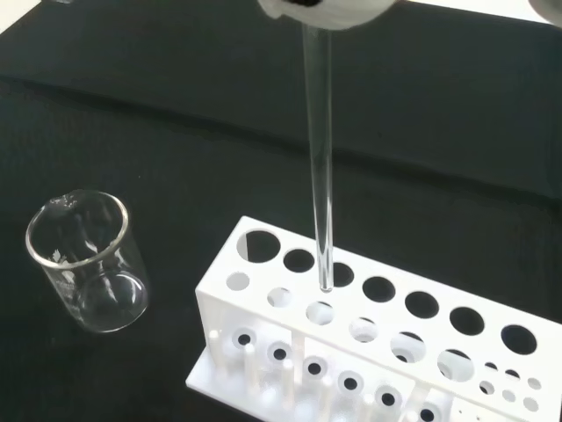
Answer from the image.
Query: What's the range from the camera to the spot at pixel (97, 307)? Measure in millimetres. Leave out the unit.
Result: 410
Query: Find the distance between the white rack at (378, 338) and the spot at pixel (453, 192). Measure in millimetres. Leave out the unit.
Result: 252
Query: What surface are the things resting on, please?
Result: A black surface
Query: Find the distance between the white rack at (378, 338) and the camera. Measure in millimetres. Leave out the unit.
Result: 333
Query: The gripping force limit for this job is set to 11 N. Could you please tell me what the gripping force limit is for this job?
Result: 11 N
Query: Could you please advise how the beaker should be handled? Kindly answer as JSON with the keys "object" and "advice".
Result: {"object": "beaker", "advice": "Grip it gently around the sides, keep it upright, and set it down softly, as it may be fragile."}
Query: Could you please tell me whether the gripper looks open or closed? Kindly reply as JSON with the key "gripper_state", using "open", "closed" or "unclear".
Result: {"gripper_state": "unclear"}
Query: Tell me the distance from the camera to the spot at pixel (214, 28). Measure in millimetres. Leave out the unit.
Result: 733
